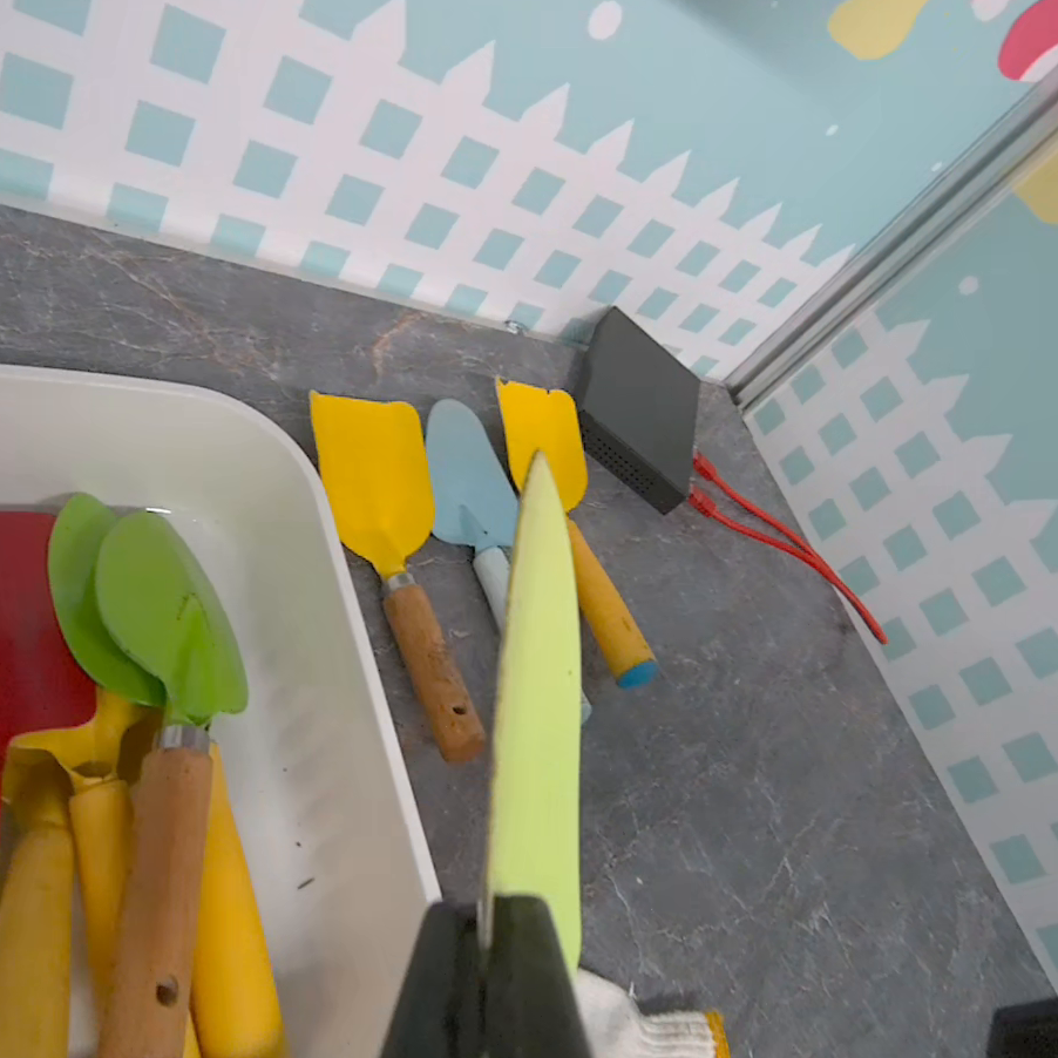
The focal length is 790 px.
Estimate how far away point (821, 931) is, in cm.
43.8
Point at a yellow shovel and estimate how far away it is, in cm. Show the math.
Location: (367, 435)
Opposite edges: (360, 400), (427, 719)
Apparent span = sqrt((427 - 360)**2 + (719 - 400)**2) = 326 px
Real span ~ 16.6 cm
Distance = focal length * real span / apparent span = 790 * 16.6 / 326 = 40.2 cm
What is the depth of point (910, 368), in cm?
71.6
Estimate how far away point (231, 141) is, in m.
0.445
